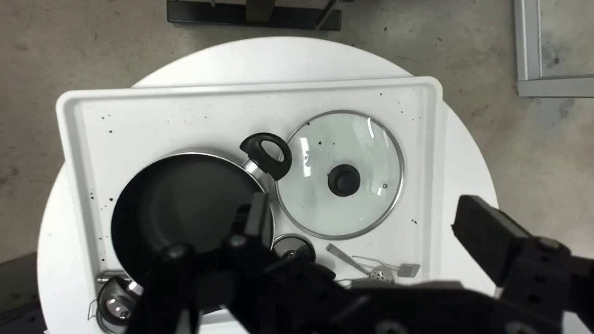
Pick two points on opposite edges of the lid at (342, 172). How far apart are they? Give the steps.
True span ≈ 25.0 cm
Edges: (325, 238), (359, 112)
Span in pixels = √((359 - 325)² + (238 - 112)²) = 131 px
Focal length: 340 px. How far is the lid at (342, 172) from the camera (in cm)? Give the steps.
Depth = focal length × true span / span in pixels = 340 × 25.0 / 131 = 64.9 cm
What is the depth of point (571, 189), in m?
1.596
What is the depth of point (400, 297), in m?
0.094
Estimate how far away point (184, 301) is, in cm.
8.8
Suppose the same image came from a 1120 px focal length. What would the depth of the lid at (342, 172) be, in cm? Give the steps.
Depth = focal length × true span / span in pixels = 1120 × 25.0 / 131 = 213.7 cm
